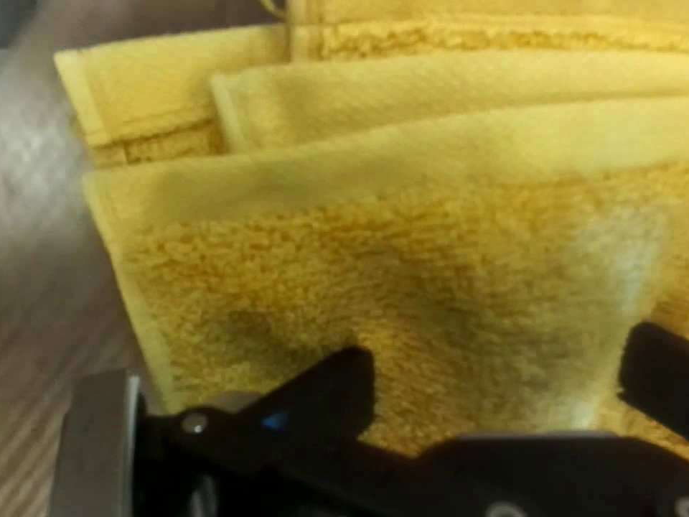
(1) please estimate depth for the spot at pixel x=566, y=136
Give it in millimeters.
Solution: about 114 millimeters
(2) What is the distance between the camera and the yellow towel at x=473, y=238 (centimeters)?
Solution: about 11.8 centimeters
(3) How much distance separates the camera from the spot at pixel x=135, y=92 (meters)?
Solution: about 0.113 meters
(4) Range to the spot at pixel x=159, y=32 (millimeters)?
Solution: about 113 millimeters
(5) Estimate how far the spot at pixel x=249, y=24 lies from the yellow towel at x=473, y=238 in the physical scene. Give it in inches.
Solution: about 2.6 inches
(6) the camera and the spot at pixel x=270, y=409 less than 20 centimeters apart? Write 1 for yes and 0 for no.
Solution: 1
